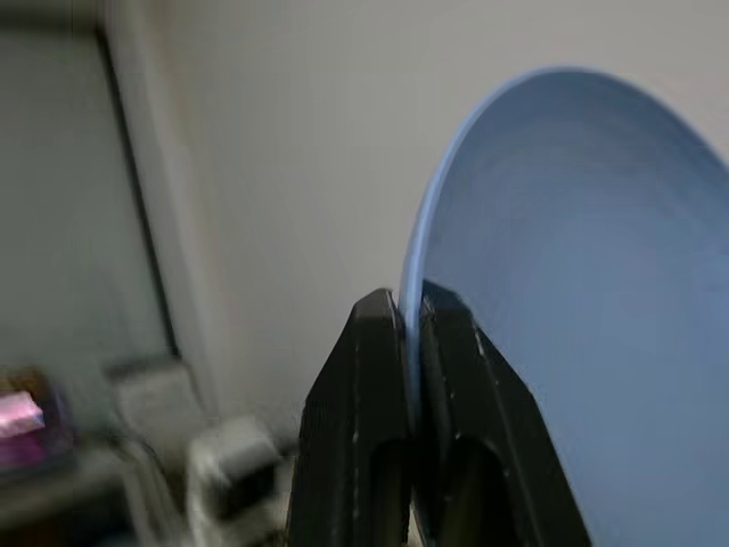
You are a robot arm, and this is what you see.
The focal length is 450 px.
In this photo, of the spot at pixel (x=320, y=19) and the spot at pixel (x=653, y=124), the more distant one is the spot at pixel (x=320, y=19).
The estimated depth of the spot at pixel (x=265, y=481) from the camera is 0.241 metres.
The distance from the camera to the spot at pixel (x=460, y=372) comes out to 0.067 metres.
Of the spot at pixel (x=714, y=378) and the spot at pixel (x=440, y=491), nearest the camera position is the spot at pixel (x=440, y=491).
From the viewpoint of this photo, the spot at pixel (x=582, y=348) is 0.135 metres away.
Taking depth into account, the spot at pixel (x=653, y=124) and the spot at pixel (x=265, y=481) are 0.242 metres apart.
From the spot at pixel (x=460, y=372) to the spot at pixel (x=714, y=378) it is 0.137 metres.
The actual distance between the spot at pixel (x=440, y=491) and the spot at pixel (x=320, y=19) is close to 0.932 metres.
